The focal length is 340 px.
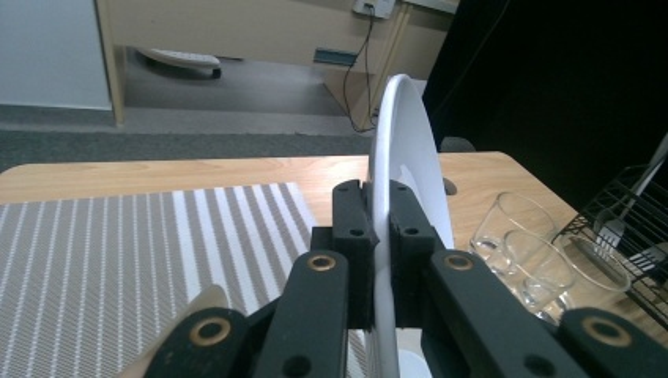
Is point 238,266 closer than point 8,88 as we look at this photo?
Yes

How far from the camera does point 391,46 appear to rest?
1.610 metres

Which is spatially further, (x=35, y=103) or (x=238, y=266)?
(x=35, y=103)

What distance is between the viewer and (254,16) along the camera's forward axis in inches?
51.53

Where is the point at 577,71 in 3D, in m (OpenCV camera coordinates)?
(0.864, -0.419, 1.209)

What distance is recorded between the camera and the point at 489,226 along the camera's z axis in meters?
0.408

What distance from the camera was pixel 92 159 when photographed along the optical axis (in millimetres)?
1184

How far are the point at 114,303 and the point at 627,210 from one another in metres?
0.610

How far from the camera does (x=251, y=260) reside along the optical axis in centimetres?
34.1

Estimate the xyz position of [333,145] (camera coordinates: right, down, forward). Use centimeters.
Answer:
(-1.0, -21.3, 168.9)

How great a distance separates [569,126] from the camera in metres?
1.247

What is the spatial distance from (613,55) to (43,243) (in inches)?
58.83

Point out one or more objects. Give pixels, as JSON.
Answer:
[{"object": "plate", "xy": [402, 158]}]

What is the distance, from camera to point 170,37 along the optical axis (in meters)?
1.255

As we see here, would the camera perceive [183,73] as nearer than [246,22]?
No

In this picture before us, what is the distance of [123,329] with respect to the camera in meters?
0.261

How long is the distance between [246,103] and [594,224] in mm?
1602

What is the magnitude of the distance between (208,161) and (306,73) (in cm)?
197.0
